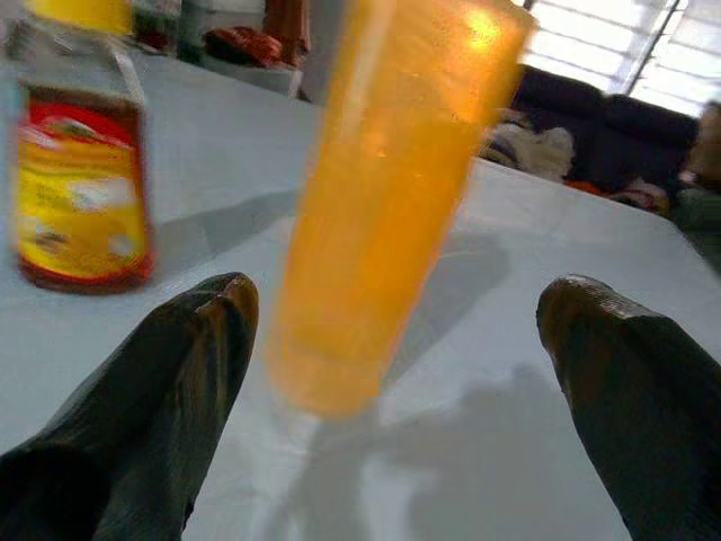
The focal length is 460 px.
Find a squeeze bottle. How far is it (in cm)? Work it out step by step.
Pixel: (383, 203)
Edge pixels: (308, 175), (452, 219)
Size in the image = √((452 − 308)² + (219 − 175)²) = 151 px
True size ≈ 5.3 cm
Depth = focal length × true size ÷ size in the image = 460 × 5.3 ÷ 151 = 16.1 cm
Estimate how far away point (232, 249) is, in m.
0.28
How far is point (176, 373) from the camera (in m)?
0.06
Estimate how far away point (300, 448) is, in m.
0.17
